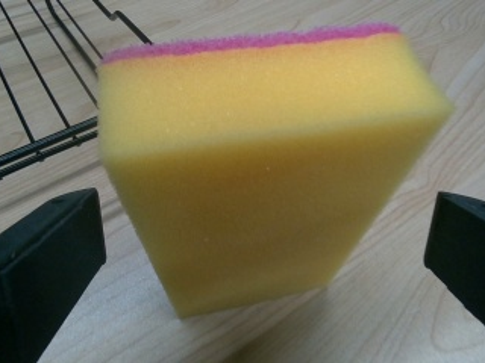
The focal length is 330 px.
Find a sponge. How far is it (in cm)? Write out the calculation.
Position in the image: (265, 165)
Endpoints: (118, 193), (451, 112)
Size in the image = √((451 − 118)² + (193 − 112)²) = 343 px
Real size ≈ 6.6 cm
Depth = focal length × real size / size in the image = 330 × 6.6 / 343 = 6.3 cm
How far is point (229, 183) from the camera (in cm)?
6.7
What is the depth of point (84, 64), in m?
0.242
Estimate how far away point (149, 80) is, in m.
0.064
